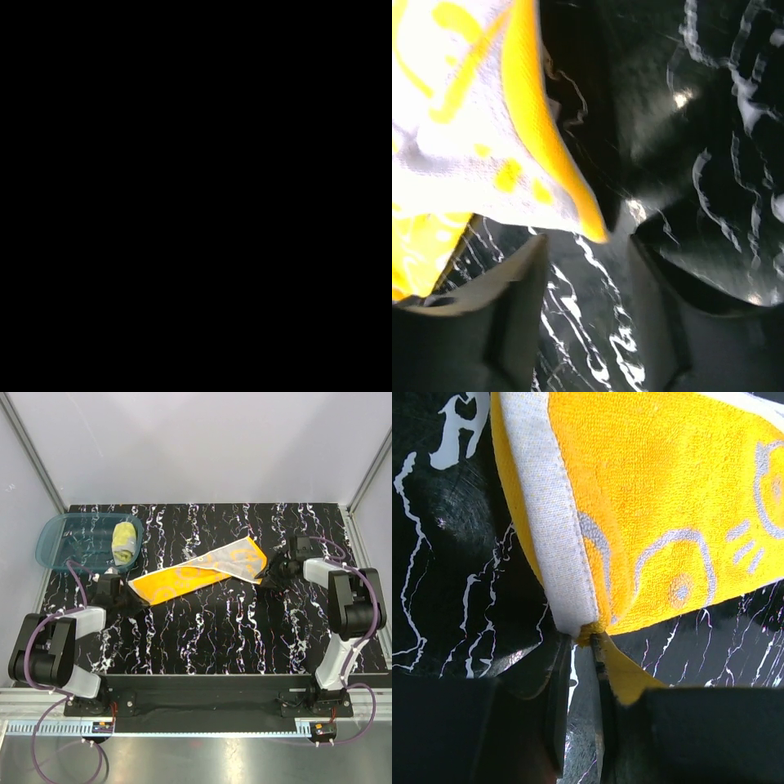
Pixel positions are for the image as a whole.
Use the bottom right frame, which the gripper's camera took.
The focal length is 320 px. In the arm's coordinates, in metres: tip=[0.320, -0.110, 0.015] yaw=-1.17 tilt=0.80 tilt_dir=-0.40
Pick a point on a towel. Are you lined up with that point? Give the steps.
Towel: pixel (673, 515)
Where the gripper would land, going straight down: (570, 626)
Offset right in the image ~ 0.060 m
Offset up in the image ~ 0.051 m
Image right, in the arm's axes = (cos(yaw), sin(yaw)) = (cos(-1.17), sin(-1.17)) = (0.390, -0.921)
Image up, in the arm's axes = (-sin(yaw), cos(yaw)) = (0.921, 0.390)
Move = offset right * image right + offset up * image up = 0.060 * (0.390, -0.921) + 0.051 * (0.921, 0.390) = (0.070, -0.035) m
Target = tip + move = (0.320, -0.110) + (0.070, -0.035) = (0.390, -0.145) m
Distance to move = sqrt(0.070**2 + (-0.035)**2) = 0.078 m
Lined up (within 0.02 m)? 0.078 >= 0.02, so no
